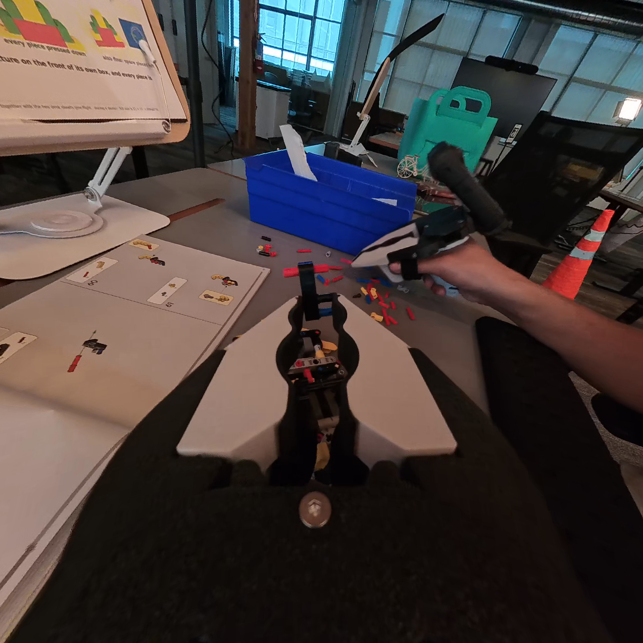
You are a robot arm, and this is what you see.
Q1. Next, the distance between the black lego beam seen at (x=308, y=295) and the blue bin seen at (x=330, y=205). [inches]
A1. ~13.3 in

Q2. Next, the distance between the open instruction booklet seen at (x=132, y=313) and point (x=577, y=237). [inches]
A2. ~211.5 in

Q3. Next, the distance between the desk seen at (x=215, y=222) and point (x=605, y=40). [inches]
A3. ~326.9 in

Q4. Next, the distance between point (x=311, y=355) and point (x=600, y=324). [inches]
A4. ~14.2 in

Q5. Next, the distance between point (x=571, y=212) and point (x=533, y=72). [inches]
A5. ~229.5 in

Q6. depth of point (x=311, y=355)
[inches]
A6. ~10.3 in

